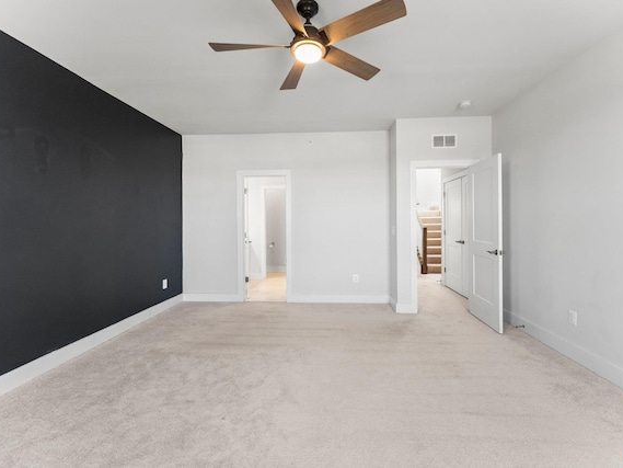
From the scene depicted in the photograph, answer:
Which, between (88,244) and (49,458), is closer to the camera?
(49,458)

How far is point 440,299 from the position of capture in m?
4.48

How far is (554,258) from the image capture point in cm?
264

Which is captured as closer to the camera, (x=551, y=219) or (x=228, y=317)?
(x=551, y=219)

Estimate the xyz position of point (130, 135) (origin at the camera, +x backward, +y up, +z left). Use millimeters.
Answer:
(-3524, 1180, 2152)

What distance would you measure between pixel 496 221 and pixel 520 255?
0.50m

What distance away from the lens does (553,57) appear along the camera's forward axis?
2.39m

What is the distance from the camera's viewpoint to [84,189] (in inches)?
114

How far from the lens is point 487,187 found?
129 inches

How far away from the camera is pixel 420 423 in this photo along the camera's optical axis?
169 centimetres

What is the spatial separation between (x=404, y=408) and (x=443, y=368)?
0.69 m

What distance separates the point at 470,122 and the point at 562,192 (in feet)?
5.50

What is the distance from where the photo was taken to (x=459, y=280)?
487 centimetres

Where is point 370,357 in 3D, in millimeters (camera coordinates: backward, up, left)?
(-2557, -1111, -538)

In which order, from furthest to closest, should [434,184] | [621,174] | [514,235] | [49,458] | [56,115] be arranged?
1. [434,184]
2. [514,235]
3. [56,115]
4. [621,174]
5. [49,458]

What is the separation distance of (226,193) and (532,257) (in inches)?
162

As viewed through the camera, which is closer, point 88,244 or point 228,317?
point 88,244

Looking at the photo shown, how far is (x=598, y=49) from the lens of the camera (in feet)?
7.14

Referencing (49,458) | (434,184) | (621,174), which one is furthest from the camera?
(434,184)

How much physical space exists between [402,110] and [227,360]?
11.2 feet

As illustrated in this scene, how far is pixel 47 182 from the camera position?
8.28ft

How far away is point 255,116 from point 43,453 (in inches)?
140

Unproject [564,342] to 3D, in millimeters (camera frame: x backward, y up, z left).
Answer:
(-2512, -982, -2297)
